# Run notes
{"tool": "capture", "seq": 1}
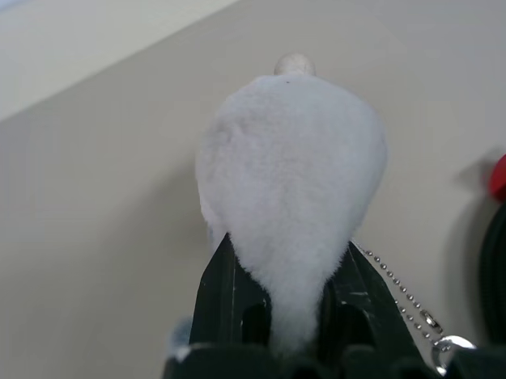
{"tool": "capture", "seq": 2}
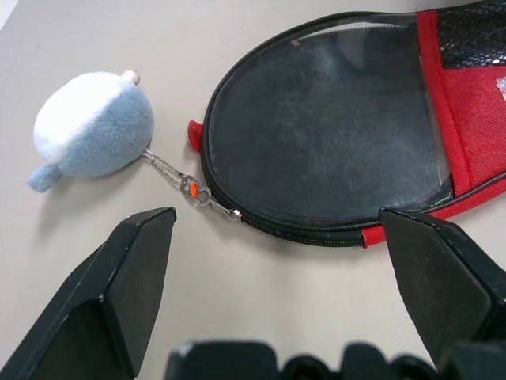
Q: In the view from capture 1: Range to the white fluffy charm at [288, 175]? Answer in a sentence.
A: It's roughly 6.7 cm from the lens.
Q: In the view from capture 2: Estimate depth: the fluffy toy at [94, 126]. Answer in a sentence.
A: The fluffy toy at [94, 126] sits about 18.9 cm away.
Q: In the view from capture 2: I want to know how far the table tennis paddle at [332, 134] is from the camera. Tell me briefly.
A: Maybe 19.4 cm.
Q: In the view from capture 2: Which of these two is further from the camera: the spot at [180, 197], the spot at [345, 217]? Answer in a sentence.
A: My answer is the spot at [180, 197].
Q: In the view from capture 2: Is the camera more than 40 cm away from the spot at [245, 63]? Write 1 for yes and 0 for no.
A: 0
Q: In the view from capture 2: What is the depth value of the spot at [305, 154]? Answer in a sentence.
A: I'd say 19.1 cm.
